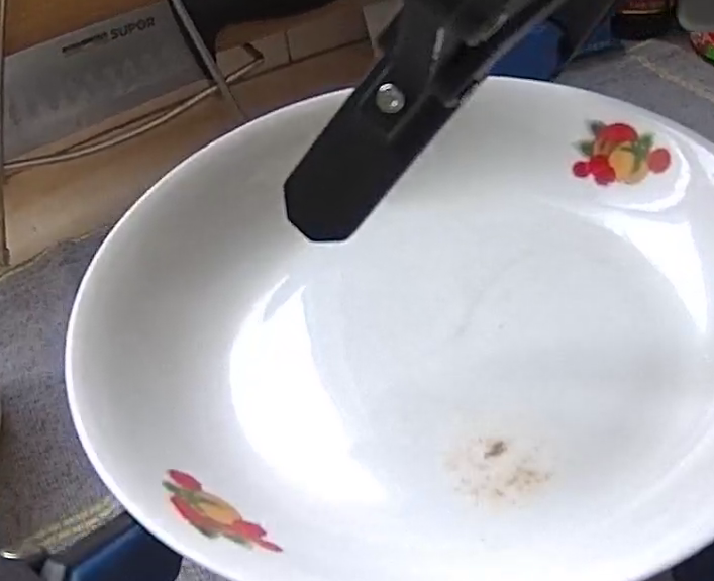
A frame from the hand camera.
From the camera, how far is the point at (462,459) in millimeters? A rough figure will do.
160 mm
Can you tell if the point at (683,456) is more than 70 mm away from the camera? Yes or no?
yes
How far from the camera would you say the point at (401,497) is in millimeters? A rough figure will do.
153 mm
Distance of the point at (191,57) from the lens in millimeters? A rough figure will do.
356 mm
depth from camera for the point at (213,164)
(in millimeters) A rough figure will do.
205 mm
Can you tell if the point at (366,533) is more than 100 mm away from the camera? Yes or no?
yes
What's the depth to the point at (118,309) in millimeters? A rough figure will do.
172 mm
